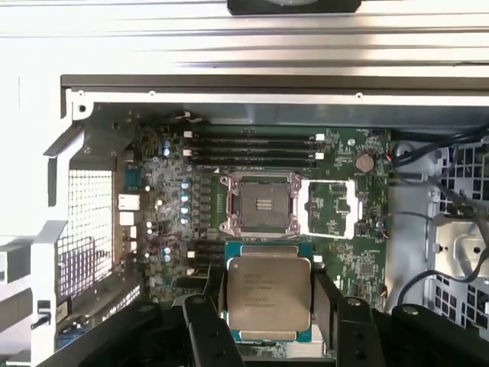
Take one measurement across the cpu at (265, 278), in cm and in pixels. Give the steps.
True size: about 4.9 cm
Endpoints: (265, 340), (266, 244)
Apparent size = sqrt((266 - 265)^2 + (340 - 244)^2) = 96 px
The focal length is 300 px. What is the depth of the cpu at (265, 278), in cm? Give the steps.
Distance from the camera = focal length * true size / apparent size = 300 * 4.9 / 96 = 15.3 cm
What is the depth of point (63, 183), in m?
0.23
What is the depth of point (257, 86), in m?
0.20
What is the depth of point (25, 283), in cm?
38.7
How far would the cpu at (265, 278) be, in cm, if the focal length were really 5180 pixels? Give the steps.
Distance from the camera = focal length * true size / apparent size = 5180 * 4.9 / 96 = 264.4 cm
